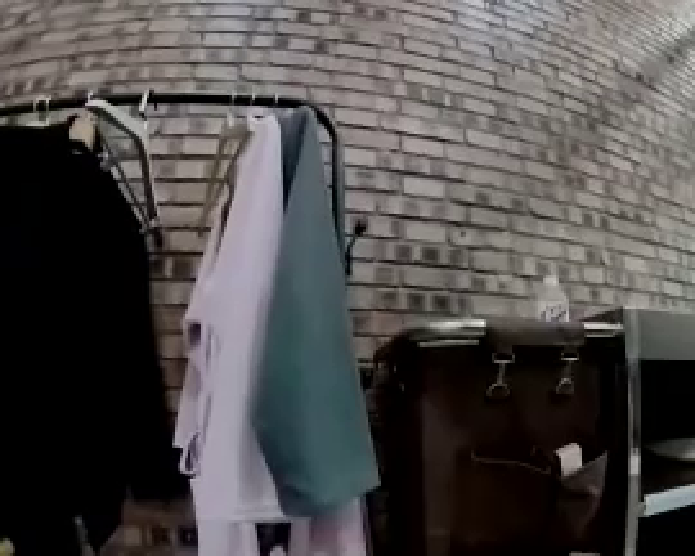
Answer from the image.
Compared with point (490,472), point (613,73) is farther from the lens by 897 millimetres.
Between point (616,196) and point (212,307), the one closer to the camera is point (212,307).
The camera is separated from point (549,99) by 1192 millimetres.
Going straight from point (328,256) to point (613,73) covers 1578 millimetres.
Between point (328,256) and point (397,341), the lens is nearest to point (328,256).
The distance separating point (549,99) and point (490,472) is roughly 1254 millimetres.
